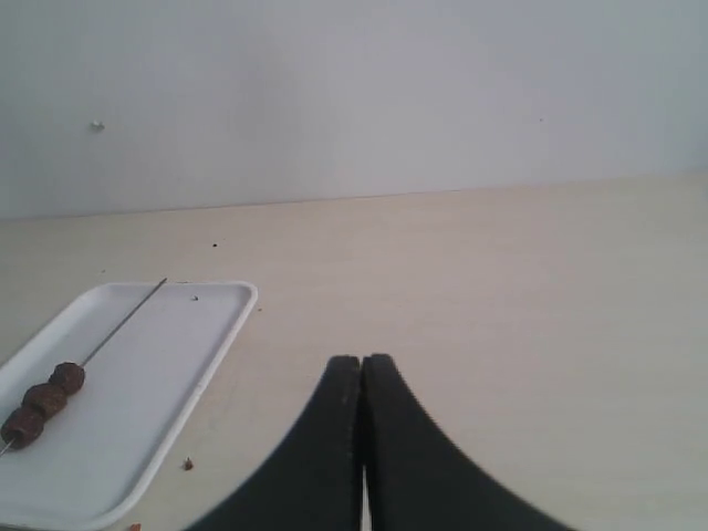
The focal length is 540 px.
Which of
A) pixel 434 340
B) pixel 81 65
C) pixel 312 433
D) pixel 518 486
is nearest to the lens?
pixel 312 433

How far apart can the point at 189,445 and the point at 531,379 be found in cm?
23.9

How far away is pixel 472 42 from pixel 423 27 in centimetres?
5.5

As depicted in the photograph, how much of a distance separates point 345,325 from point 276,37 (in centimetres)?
33.5

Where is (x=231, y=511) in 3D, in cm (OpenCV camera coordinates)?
(-1.4, 3.2, 6.5)

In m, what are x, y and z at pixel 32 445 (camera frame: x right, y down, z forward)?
(-0.221, 0.139, 0.380)

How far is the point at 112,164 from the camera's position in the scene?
70.5 centimetres

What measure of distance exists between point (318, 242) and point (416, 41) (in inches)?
9.47

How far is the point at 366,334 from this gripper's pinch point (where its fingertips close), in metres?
0.331

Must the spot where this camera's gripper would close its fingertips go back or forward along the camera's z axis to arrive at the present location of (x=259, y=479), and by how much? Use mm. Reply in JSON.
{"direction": "back", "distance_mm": 47}

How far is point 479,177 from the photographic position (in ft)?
2.182

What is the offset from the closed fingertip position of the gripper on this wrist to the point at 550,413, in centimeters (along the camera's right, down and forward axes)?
(12.8, 7.7, 23.9)

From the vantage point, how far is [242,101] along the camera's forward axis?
0.643 m

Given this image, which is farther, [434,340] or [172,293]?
[172,293]

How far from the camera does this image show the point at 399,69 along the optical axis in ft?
1.982

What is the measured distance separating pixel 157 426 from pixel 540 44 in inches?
20.12

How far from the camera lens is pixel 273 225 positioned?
0.645 m

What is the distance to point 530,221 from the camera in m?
0.585

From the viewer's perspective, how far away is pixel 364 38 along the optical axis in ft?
1.937

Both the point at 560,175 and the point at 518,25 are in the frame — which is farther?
the point at 560,175

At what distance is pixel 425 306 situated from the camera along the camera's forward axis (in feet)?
1.551

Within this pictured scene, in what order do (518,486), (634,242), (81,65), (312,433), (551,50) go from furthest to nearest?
(81,65)
(551,50)
(634,242)
(518,486)
(312,433)

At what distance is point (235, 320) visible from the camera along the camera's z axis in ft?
1.581

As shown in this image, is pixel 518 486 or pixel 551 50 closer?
pixel 518 486

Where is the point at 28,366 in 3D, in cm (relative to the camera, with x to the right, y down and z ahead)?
(-26.9, 10.2, 45.6)

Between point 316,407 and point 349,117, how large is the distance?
57.6 cm

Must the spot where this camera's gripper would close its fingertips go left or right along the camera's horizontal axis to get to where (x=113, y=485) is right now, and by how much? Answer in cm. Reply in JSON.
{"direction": "left", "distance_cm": 15.1}
